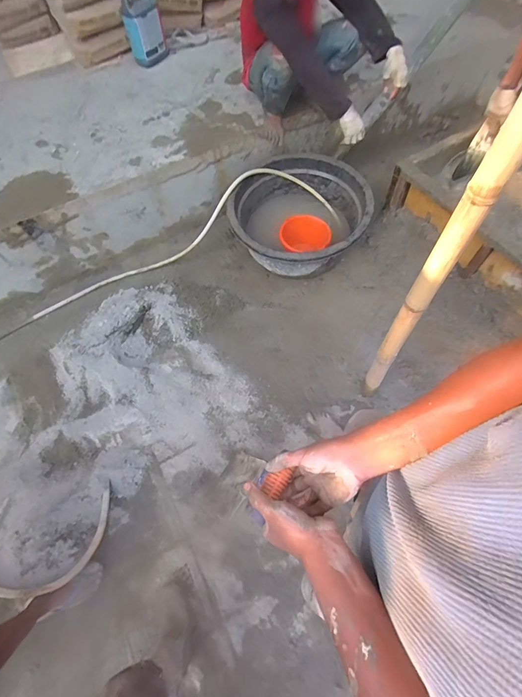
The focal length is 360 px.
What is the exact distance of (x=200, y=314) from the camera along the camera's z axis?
5.589 feet

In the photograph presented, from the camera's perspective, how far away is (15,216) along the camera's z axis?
1481 millimetres

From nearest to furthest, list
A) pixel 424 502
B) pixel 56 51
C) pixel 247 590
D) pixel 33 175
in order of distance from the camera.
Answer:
pixel 424 502 → pixel 247 590 → pixel 33 175 → pixel 56 51

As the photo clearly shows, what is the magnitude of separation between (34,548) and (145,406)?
0.608m

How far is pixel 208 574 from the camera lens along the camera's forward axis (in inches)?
52.12

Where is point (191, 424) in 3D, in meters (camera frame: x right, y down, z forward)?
(-0.297, 0.323, 1.534)

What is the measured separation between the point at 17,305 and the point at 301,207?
1.534m

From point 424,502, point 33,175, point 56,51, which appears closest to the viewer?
point 424,502

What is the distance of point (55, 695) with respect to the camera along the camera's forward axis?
120.4 centimetres

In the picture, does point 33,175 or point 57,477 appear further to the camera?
point 33,175

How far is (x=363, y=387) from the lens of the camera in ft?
5.067

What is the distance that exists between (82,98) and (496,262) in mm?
2081

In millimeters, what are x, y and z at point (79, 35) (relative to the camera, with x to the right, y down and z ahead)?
(-882, -1518, 1733)

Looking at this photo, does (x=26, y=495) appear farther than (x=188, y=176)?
No

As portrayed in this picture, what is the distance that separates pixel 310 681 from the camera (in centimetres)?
113.6

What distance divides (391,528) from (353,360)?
4.117 feet

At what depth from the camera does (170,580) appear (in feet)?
4.175

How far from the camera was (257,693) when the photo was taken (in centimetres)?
114.4

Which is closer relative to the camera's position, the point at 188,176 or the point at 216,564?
the point at 216,564

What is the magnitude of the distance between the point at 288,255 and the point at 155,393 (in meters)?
0.833

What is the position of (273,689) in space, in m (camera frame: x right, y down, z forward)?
(0.039, 1.081, 1.145)

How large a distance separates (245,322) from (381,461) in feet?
4.251

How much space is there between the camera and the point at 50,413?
5.161 ft
